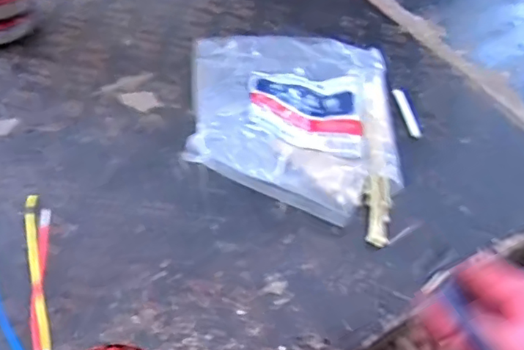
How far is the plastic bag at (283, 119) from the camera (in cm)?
54.8
